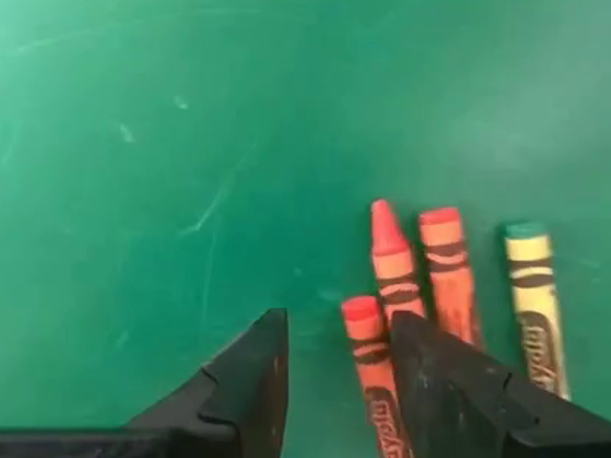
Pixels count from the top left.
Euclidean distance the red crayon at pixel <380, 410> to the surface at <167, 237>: 6.6cm
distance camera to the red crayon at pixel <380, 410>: 11.3cm
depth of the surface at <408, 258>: 10.9cm
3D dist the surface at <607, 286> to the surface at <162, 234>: 10.7cm
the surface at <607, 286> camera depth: 11.3cm
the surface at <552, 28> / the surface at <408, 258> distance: 5.9cm
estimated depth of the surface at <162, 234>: 11.5cm
